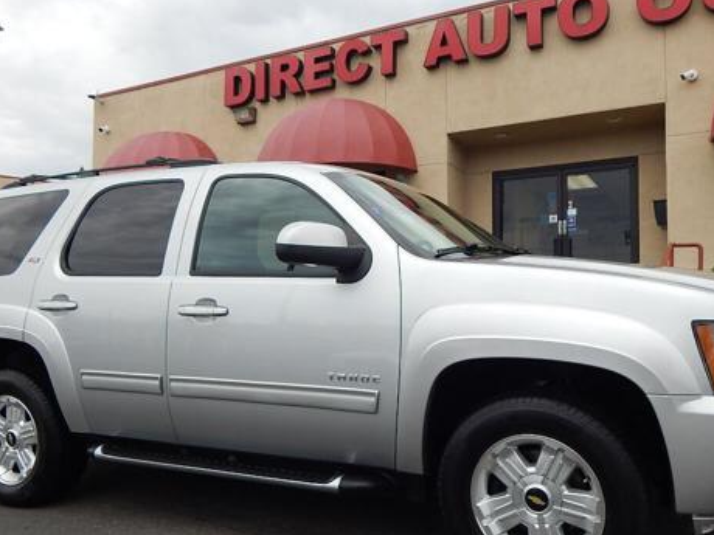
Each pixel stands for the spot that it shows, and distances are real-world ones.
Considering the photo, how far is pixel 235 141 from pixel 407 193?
10.7 m

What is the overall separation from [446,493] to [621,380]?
83 centimetres

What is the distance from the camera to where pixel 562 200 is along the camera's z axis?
11.5 m

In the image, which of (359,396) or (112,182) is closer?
(359,396)

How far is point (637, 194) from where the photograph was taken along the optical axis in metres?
10.9

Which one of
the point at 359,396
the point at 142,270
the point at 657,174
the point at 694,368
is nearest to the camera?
the point at 694,368

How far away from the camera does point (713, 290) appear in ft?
8.36

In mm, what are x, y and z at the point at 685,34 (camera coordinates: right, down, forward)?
(4622, -3274, 9560)

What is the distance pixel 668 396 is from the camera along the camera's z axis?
2.39m

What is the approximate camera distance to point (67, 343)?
3686mm

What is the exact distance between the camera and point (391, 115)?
39.3 feet

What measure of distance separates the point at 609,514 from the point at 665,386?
51cm

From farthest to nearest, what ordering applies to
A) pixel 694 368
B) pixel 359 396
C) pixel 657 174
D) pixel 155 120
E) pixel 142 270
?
pixel 155 120 → pixel 657 174 → pixel 142 270 → pixel 359 396 → pixel 694 368

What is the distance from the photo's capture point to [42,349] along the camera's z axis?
3.76 meters

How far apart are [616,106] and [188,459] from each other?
28.7 ft

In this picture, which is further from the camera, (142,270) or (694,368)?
(142,270)

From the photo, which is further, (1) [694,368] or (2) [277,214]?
(2) [277,214]

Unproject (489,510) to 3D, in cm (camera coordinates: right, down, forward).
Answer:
(53, 97, 267)

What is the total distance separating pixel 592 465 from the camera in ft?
8.16

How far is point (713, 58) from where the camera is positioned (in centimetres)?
939

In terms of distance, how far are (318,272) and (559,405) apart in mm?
1196

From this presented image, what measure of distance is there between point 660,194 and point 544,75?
2640mm

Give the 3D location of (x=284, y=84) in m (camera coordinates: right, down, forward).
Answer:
(-1.36, -3.46, 13.10)
